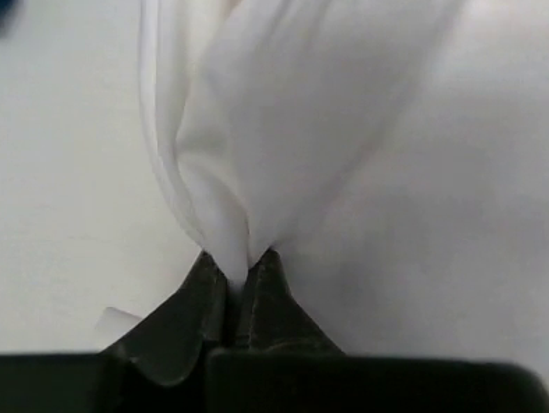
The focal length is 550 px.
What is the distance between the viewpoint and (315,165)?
18.3 cm

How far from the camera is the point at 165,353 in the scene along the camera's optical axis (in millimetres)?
79

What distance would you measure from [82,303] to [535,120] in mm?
197

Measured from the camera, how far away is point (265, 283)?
114mm

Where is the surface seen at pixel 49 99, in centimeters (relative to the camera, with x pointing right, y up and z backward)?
(-9.6, 4.5, -23.0)

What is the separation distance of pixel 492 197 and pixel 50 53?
182 mm

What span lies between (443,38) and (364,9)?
2.8 centimetres

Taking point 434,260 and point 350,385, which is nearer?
point 350,385

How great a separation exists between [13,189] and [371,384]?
0.245 meters

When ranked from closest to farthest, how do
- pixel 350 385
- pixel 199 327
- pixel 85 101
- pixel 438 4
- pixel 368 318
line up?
pixel 350 385 < pixel 199 327 < pixel 438 4 < pixel 368 318 < pixel 85 101

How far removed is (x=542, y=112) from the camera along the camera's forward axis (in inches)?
6.91

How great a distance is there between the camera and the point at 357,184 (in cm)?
19.0

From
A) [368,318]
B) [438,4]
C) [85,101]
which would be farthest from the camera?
[85,101]

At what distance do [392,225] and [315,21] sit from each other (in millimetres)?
73

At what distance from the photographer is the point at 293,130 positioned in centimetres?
17.8

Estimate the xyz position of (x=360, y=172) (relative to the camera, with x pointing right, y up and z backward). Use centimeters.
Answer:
(2.9, 1.2, -18.9)

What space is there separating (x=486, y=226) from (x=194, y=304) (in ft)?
0.402

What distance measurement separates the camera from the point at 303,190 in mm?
184

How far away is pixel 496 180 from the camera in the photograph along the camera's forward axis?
0.601 ft

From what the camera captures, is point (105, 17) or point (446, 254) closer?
point (446, 254)

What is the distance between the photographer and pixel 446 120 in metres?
0.182

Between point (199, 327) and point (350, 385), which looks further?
point (199, 327)

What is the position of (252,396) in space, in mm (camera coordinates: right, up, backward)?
(-1, -11, -33)
